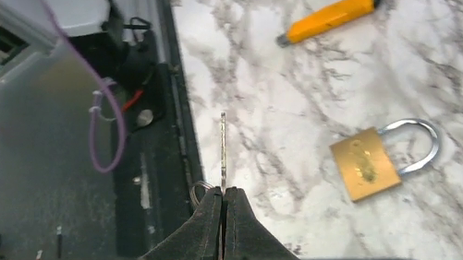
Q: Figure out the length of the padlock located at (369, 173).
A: ~10.0 centimeters.
